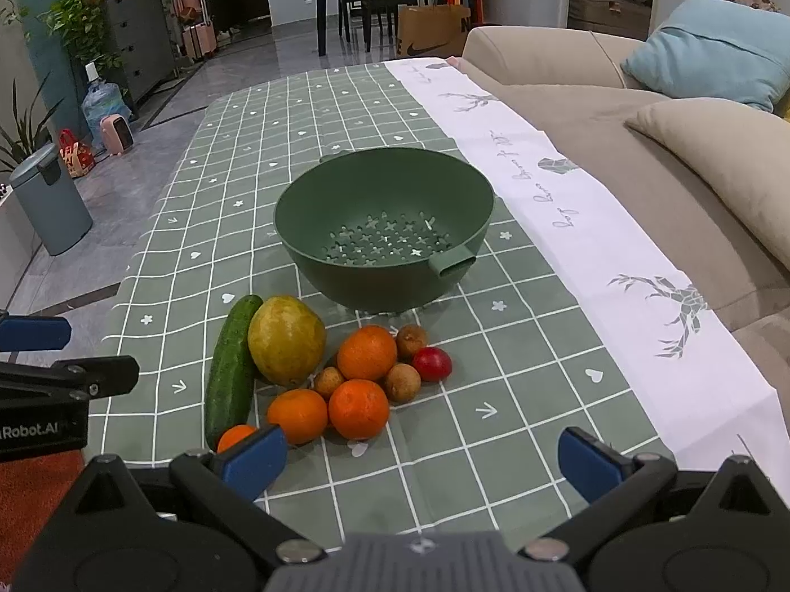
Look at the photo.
Any idea how wide the small brown round fruit at pixel [403, 380] is, in inches?
Answer:
1.0
How far apart are the small brown round fruit at pixel [403, 380] and the green plastic bowl at pixel [384, 230] in real space, point to point, in inches?
Answer:
8.3
which of the green plastic bowl and the cucumber does the camera see from farther away
Answer:
green plastic bowl
Depth of the small brown round fruit at pixel [403, 380] from the viewer, in inches?
Answer:
12.0
